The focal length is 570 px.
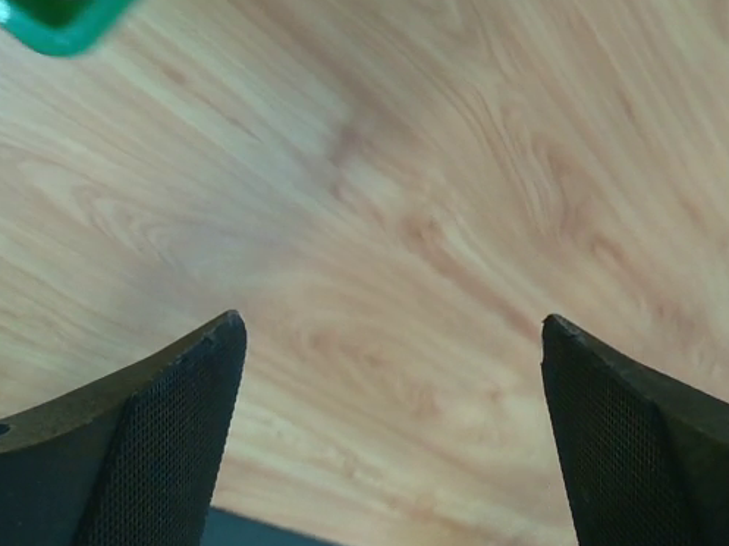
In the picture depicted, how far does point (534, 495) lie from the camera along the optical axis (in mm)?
620

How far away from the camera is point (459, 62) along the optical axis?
1.157ft

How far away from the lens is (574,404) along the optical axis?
0.122 m

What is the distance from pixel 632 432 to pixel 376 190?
297mm

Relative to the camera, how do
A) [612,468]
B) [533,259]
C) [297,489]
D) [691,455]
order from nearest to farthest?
[691,455] < [612,468] < [533,259] < [297,489]

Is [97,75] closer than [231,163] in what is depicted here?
Yes

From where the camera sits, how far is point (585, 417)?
4.53 inches

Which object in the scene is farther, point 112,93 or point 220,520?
point 220,520

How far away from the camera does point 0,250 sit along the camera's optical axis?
0.318 metres

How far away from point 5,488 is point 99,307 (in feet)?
1.036

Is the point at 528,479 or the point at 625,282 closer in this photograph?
the point at 625,282

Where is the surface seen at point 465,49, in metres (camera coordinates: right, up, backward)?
(0.063, 0.140, -0.349)

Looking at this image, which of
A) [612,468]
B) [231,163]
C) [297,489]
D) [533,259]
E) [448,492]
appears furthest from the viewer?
[448,492]

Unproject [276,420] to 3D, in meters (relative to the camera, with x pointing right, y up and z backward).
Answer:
(-0.066, -0.112, -0.443)

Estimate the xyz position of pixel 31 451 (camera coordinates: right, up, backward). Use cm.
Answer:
(-3.7, -2.0, -6.6)

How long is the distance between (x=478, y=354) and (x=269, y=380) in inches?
6.96

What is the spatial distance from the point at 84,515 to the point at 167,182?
0.277 meters

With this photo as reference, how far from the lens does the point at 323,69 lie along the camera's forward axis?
0.328m

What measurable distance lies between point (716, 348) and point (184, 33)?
24.11 inches

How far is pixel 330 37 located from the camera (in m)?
0.320

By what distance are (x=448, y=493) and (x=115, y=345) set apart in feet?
1.159

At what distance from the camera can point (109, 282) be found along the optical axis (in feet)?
1.138

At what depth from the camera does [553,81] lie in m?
0.381
